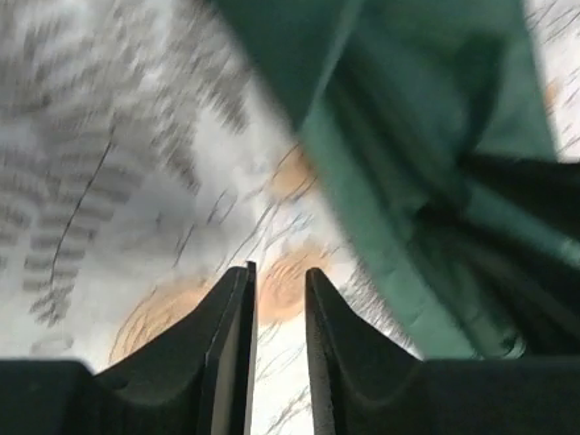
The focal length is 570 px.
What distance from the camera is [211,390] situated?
76mm

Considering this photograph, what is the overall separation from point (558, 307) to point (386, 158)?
0.211 feet

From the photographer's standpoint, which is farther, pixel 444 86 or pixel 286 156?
pixel 444 86

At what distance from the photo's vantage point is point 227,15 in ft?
0.413

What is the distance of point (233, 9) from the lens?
0.125 m

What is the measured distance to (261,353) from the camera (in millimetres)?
186

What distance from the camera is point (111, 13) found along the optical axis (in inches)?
4.32

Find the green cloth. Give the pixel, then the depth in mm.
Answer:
(409,24), 160 mm

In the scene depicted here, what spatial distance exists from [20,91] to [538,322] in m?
0.156

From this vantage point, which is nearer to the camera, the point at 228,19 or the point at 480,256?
the point at 228,19

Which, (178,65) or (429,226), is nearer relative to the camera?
(178,65)

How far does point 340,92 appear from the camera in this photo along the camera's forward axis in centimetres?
15.5

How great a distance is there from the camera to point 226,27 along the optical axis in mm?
127

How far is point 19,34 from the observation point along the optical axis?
0.330 feet

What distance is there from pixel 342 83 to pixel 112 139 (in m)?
0.065

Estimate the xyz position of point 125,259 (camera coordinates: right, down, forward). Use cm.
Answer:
(-3.9, 1.0, 13.6)

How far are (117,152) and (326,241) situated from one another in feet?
0.266

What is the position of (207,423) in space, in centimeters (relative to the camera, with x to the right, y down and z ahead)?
(-1.1, 2.6, 7.3)
